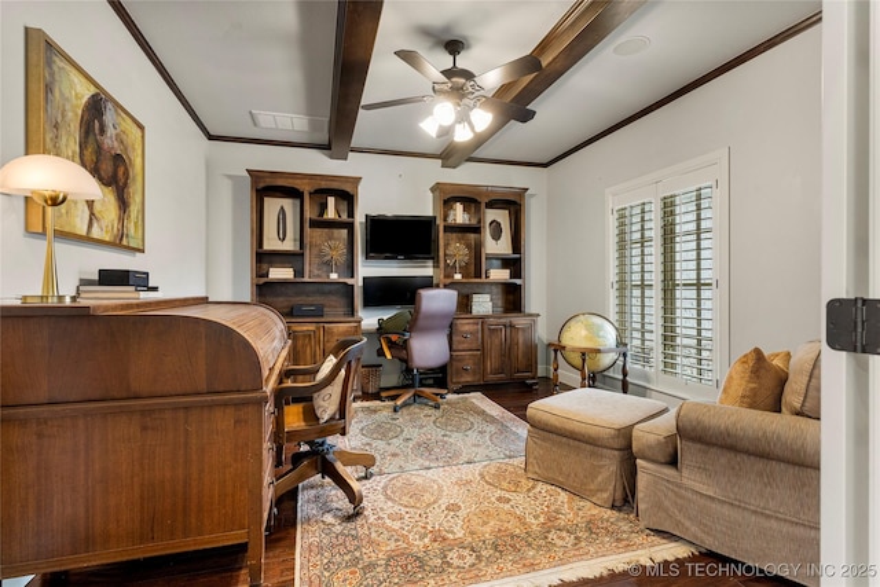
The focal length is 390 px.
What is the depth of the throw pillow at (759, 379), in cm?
161.9
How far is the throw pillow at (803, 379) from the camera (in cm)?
149.7
